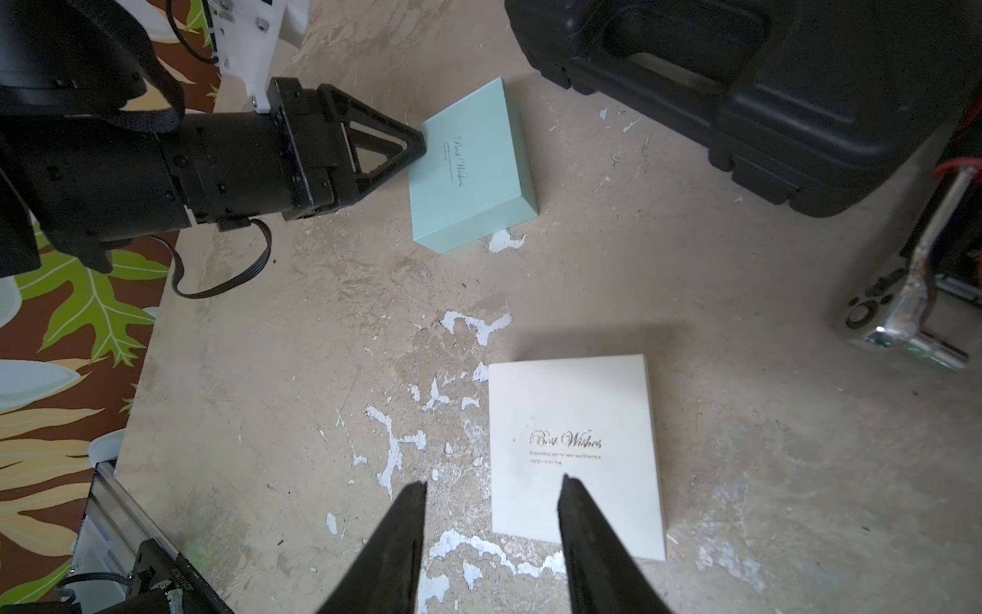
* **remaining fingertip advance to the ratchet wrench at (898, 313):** 68 millimeters
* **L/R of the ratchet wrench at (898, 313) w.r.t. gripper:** Right
